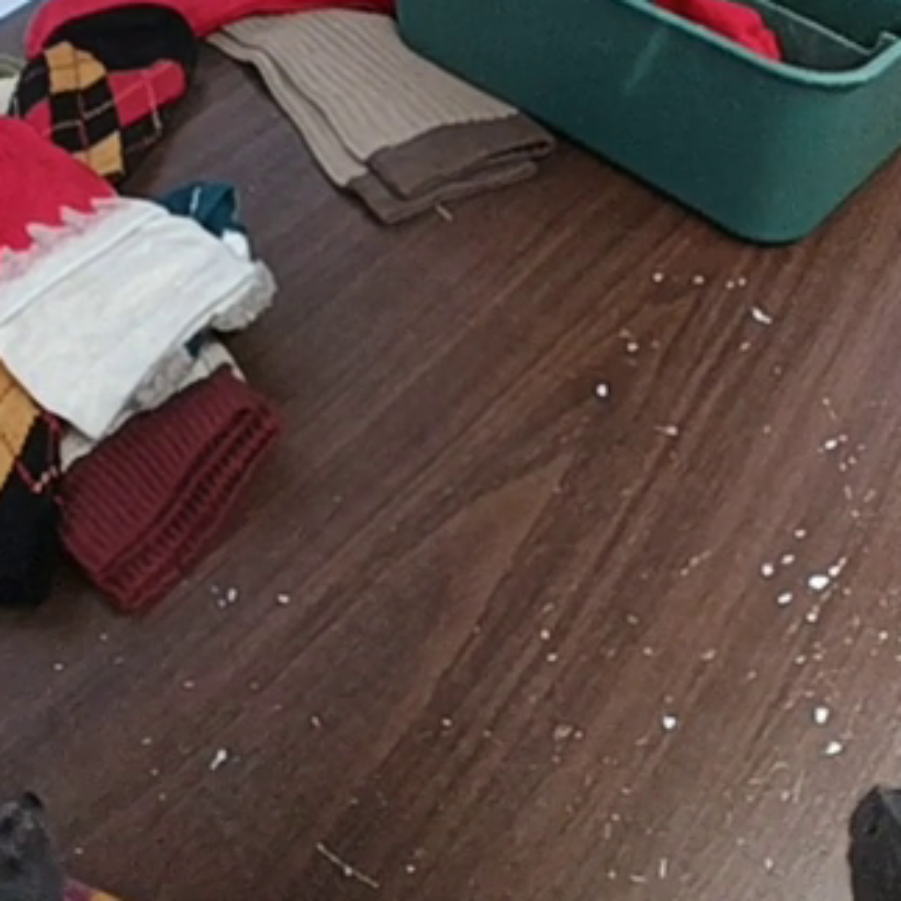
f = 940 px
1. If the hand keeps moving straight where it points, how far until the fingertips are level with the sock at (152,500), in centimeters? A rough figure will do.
15 cm
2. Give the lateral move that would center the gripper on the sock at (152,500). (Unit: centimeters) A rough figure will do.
Left: 9 cm
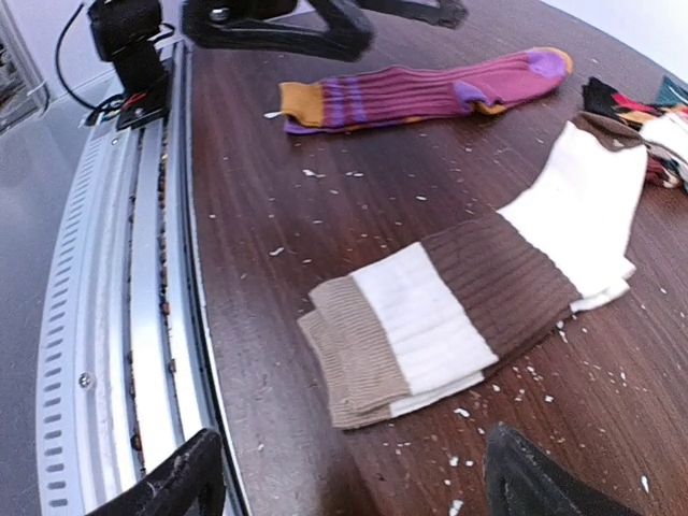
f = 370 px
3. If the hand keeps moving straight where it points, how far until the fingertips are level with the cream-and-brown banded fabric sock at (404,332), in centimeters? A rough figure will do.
9 cm
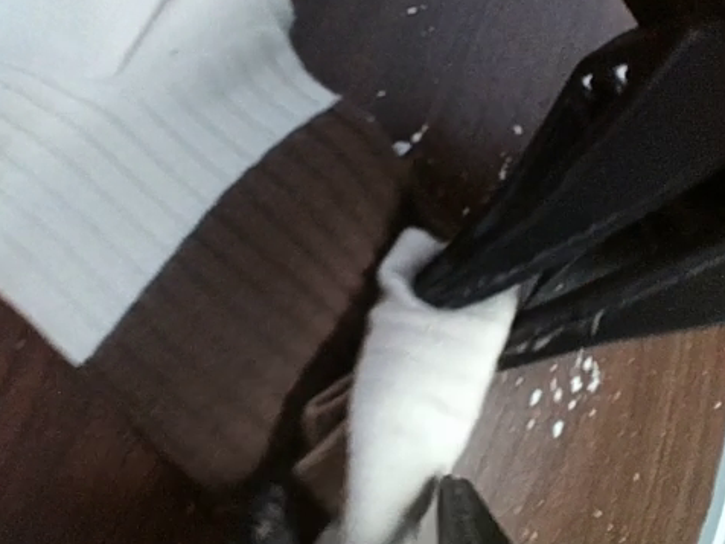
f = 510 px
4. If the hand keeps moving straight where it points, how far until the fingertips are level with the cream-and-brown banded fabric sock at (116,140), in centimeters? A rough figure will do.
3 cm
